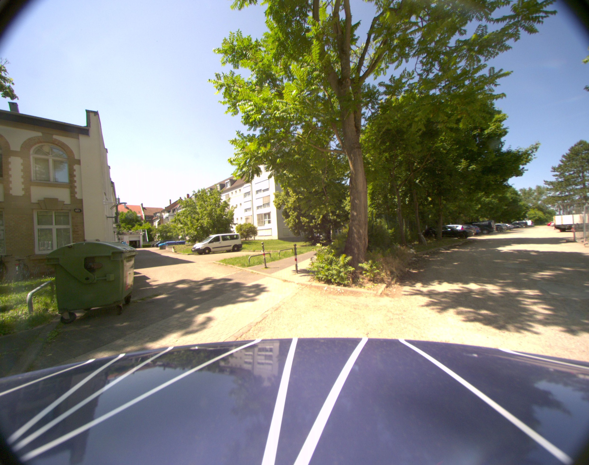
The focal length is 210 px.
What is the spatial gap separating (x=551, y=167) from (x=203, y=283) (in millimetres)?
73838

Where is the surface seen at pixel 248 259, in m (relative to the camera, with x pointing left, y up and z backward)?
(2.75, -1.43, -12.00)

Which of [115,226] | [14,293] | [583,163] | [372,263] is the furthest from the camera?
[583,163]

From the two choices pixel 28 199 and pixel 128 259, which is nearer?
pixel 128 259

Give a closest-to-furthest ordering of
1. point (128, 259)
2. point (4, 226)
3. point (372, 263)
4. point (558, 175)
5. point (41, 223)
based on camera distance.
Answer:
point (128, 259)
point (372, 263)
point (4, 226)
point (41, 223)
point (558, 175)

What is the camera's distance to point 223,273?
8836mm

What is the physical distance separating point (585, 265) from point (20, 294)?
1770cm

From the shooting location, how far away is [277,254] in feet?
44.6

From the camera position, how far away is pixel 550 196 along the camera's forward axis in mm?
46884

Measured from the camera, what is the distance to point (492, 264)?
7.88m

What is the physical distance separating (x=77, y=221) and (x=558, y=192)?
242ft

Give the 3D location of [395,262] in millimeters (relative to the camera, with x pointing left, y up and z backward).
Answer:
(-3814, -1050, -7893)

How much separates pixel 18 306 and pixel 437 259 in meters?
13.5

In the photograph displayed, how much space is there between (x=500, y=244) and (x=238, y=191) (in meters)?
42.9

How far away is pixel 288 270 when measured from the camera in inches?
337

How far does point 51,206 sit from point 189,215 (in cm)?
1808

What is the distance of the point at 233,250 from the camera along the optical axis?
70.4 feet

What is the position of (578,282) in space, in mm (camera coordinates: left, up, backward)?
(-7178, -1204, -5249)

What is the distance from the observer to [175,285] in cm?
702

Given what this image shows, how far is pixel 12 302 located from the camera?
17.2ft

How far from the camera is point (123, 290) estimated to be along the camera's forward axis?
14.1ft

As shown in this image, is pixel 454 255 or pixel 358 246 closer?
pixel 358 246

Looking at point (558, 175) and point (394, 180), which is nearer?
point (394, 180)
